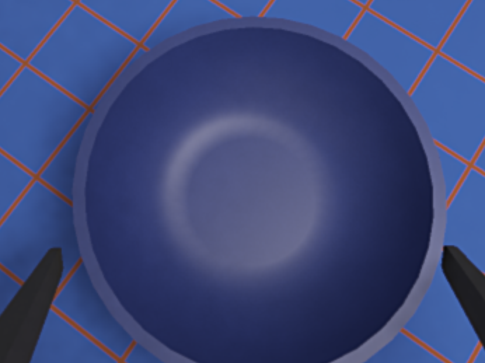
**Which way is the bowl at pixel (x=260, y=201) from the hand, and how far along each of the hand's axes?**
0.4 cm right, then 0.3 cm up, then 2.3 cm forward

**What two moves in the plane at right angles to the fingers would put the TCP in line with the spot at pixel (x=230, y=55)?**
0.5 cm left, then 4.1 cm up

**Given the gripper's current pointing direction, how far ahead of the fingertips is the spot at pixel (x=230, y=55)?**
3.2 cm

